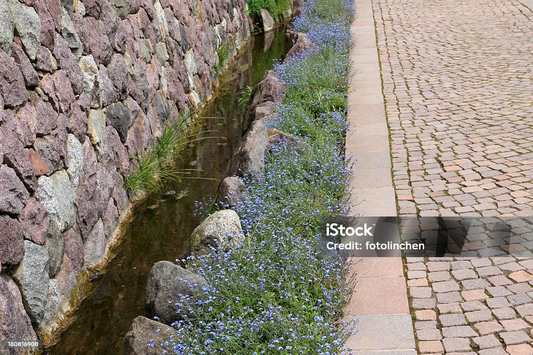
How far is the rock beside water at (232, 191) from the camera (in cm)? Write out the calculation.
Edge pixels: (231, 176), (231, 206)
True size ~ 28.3 cm
Apparent size = 206 - 176 = 30 px
Focal length ~ 570 px
Depth = focal length * true size / apparent size = 570 * 28.3 / 30 = 537.7 cm
